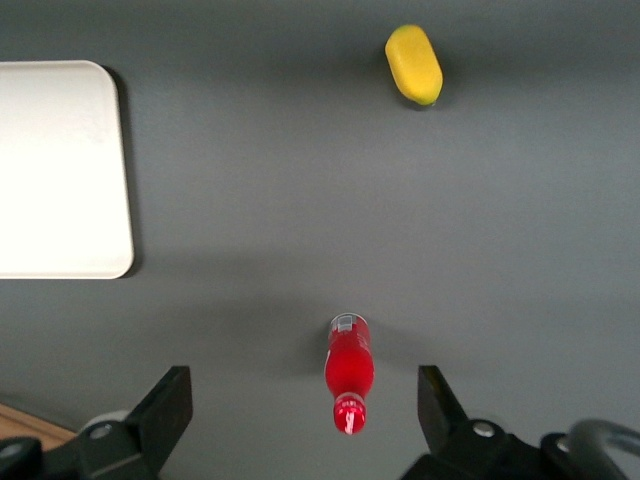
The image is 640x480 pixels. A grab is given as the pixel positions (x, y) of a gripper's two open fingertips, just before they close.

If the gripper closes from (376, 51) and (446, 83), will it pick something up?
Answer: Yes

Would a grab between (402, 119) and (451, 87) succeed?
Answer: No

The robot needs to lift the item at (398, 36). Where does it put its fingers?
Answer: [[385, 85], [437, 56]]

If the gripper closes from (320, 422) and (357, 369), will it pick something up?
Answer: Yes

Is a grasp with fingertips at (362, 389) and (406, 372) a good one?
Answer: No

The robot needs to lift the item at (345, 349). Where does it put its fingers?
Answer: [[330, 417], [375, 403]]

